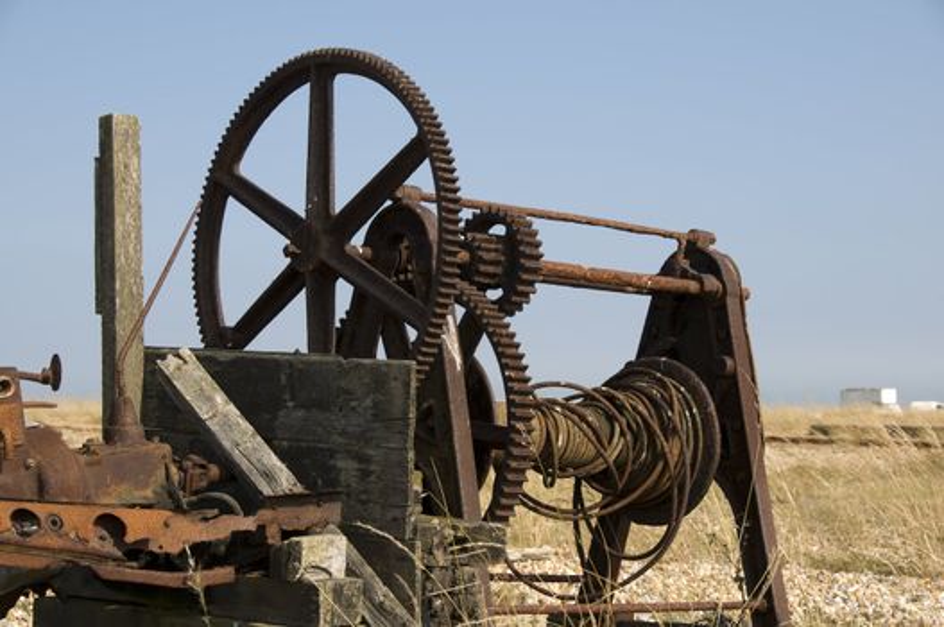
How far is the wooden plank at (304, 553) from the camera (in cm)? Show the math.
Edge pixels: (270, 556), (346, 555)
Actual size ≈ 22.1 cm
Size in the image = √((346 - 270)² + (556 - 555)²) = 76 px
Focal length ≈ 1420 px
Depth = focal length × actual size / size in the image = 1420 × 22.1 / 76 = 412.9 cm
